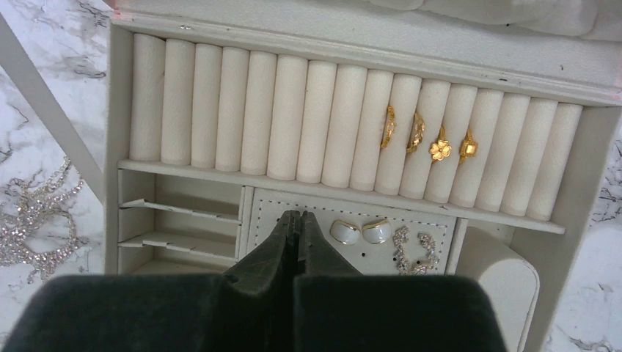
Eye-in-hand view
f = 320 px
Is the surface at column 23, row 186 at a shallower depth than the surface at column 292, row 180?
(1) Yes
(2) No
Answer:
(2) No
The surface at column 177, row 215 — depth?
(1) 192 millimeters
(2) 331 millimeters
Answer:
(1) 192 millimeters
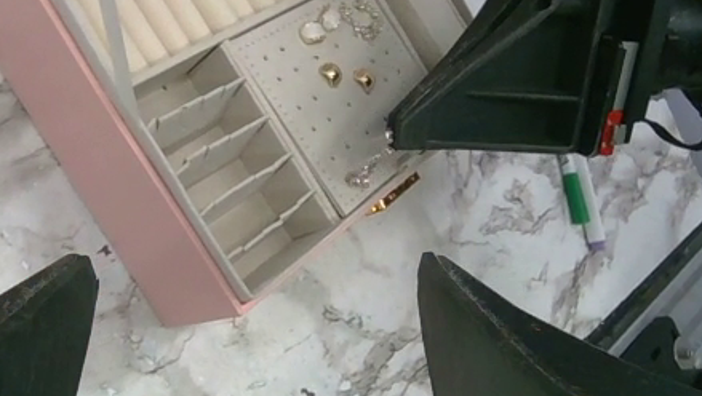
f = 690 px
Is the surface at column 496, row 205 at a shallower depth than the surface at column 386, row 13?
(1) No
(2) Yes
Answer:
(1) No
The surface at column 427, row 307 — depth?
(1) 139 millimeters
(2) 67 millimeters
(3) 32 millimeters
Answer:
(1) 139 millimeters
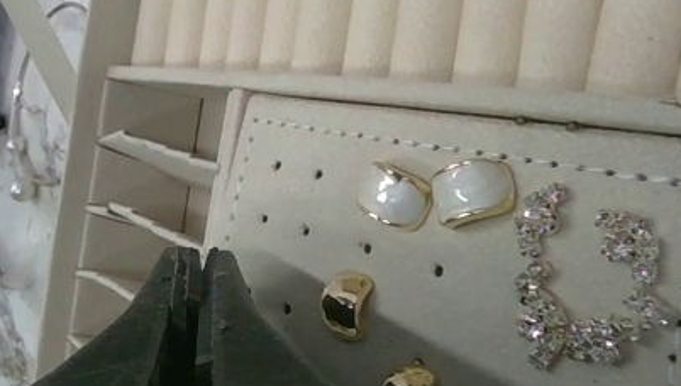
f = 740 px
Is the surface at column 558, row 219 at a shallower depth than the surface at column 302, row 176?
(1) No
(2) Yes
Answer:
(2) Yes
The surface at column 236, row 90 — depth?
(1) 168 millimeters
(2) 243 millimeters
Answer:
(1) 168 millimeters
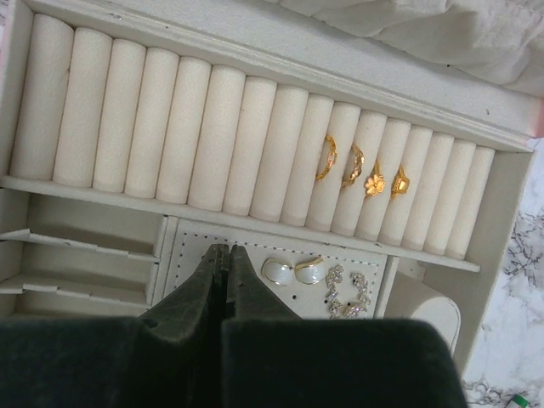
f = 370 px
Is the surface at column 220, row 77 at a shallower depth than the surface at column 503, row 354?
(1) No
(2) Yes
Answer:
(2) Yes
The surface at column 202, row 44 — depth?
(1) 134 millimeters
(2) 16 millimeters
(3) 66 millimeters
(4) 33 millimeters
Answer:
(1) 134 millimeters
